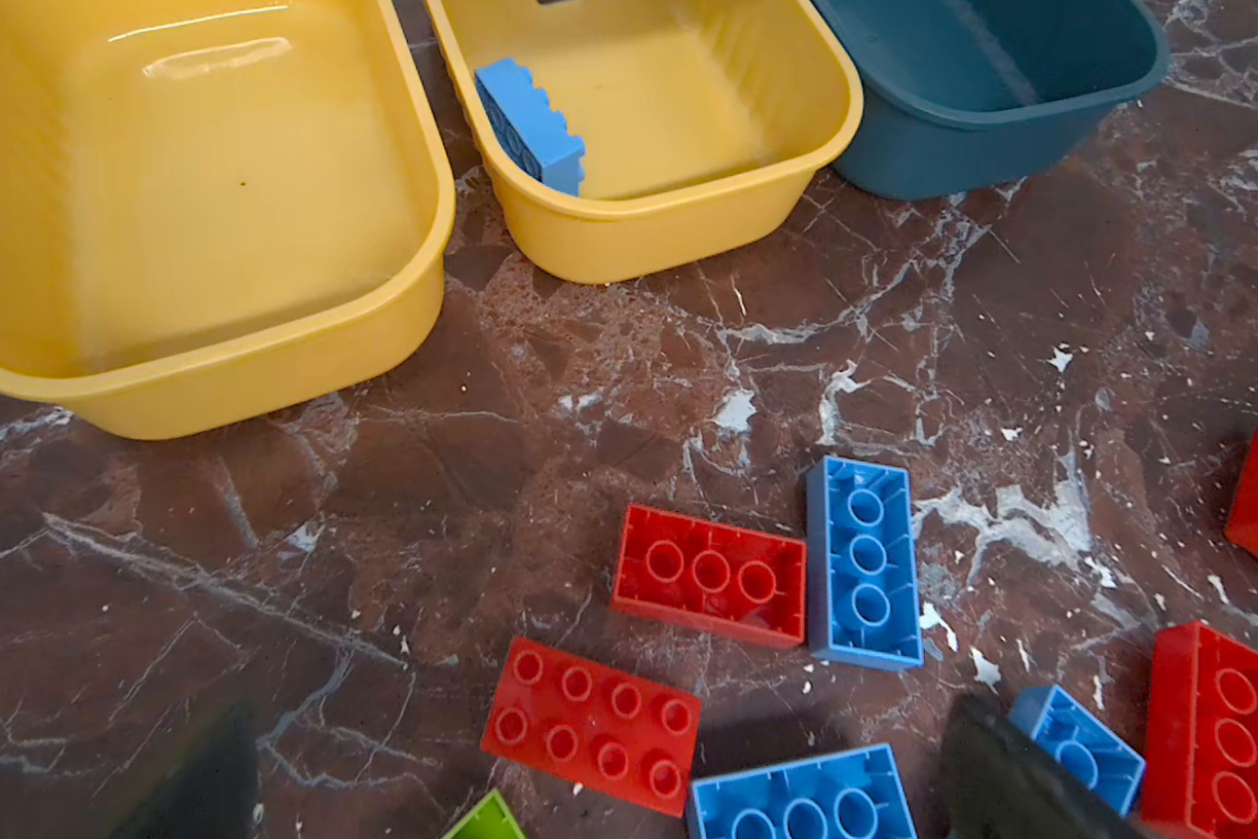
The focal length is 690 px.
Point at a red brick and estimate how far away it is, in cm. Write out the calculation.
Location: (592, 725)
Edge pixels: (495, 693), (692, 759)
Size in pixels = √((692 − 495)² + (759 − 693)²) = 208 px
Actual size ≈ 6.4 cm
Depth = focal length × actual size ÷ size in pixels = 690 × 6.4 ÷ 208 = 21.2 cm
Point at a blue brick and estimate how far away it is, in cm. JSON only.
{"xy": [805, 833], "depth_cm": 21.0}
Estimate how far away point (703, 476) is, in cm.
27.7
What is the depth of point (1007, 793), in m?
0.078
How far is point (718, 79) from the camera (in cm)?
37.2
